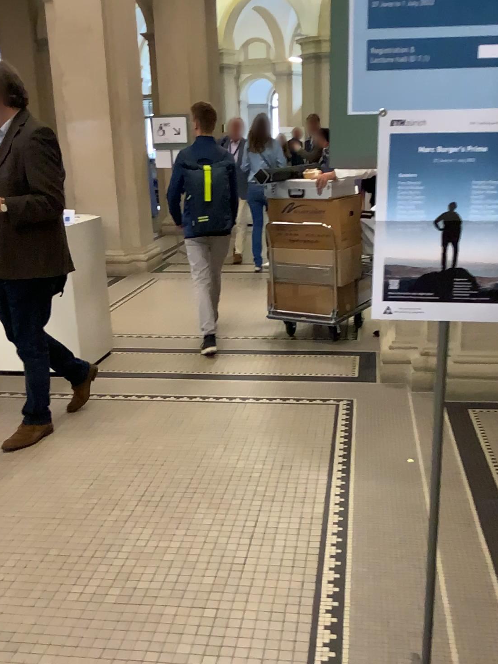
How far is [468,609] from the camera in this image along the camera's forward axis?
2.25 m

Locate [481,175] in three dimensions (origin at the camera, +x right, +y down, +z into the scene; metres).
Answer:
(0.46, -0.31, 1.43)

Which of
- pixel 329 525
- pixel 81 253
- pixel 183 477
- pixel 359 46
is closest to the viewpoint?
pixel 359 46

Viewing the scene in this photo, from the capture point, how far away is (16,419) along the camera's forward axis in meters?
4.14

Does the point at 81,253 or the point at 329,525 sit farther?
the point at 81,253

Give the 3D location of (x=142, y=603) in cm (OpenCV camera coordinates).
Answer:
(-36, 91, 239)

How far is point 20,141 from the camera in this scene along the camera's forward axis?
11.4 feet

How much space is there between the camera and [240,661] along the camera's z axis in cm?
210

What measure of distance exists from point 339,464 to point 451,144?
220cm

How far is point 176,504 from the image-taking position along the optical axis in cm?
305

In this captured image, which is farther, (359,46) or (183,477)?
(183,477)

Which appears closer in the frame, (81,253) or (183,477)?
(183,477)

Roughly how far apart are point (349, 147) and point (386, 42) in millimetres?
204

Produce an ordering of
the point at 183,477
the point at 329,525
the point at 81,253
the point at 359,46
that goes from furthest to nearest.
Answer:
the point at 81,253, the point at 183,477, the point at 329,525, the point at 359,46

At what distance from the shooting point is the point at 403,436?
12.1ft

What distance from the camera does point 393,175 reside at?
1.46 metres

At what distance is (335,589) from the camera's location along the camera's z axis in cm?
242

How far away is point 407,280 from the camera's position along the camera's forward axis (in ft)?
4.93

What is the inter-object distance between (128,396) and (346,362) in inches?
57.0

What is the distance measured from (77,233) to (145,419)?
4.87 ft

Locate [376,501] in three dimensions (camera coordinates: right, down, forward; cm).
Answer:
(54, 72, 301)

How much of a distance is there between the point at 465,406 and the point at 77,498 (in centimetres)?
219

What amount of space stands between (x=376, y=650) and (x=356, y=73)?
1.63 m
